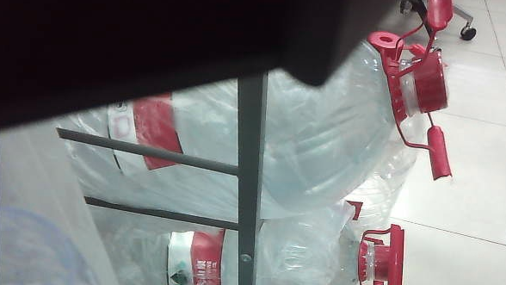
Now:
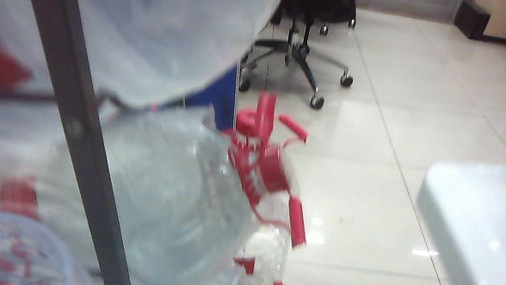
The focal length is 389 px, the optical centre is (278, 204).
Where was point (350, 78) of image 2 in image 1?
[473, 30]
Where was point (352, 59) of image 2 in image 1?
[475, 11]
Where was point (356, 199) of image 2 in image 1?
[471, 161]
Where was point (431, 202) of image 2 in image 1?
out of view
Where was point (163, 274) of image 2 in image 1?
[292, 186]
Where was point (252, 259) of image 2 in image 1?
[360, 204]
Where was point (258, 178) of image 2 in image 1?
[409, 90]
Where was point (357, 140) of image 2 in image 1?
[476, 98]
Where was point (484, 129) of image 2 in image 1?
out of view
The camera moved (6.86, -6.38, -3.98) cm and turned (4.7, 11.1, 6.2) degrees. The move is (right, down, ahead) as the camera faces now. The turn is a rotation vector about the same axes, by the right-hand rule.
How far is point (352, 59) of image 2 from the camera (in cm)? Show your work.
Match in image 1: (475, 11)
Lens distortion: small
Corrected for the turn = (475, 11) rotated by (-4.7, -11.1, -6.2) degrees = (365, 47)
Shift in x = 365 - 352 = 13 px
Pixels from centre = 365 - 278 = 87 px
Depth = (focal length * move right - pixels from centre * move ahead) / shift = (389 * 6.86 - 87 * (-3.98)) / 13 = (2668.54 - (-346.26)) / 13 = 3014.8 / 13 = 231.9 cm
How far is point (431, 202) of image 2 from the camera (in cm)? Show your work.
Match in image 1: out of view, so can't triangulate
Depth by eye: about 25.5 cm
